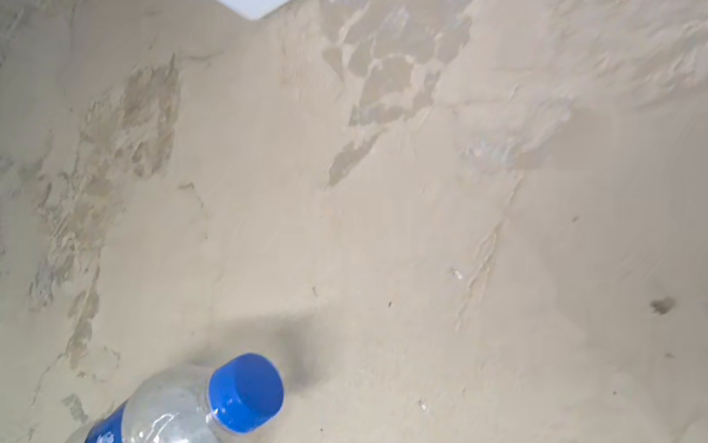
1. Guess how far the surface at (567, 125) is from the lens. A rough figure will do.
228 mm
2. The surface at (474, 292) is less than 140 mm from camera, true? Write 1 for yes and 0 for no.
0
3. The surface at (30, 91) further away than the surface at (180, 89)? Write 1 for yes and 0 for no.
1
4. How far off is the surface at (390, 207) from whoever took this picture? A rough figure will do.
272 mm
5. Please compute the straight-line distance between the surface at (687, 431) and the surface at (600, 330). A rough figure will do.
40 mm
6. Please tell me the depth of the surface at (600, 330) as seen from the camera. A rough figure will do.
200 mm
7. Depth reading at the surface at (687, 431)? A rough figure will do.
176 mm
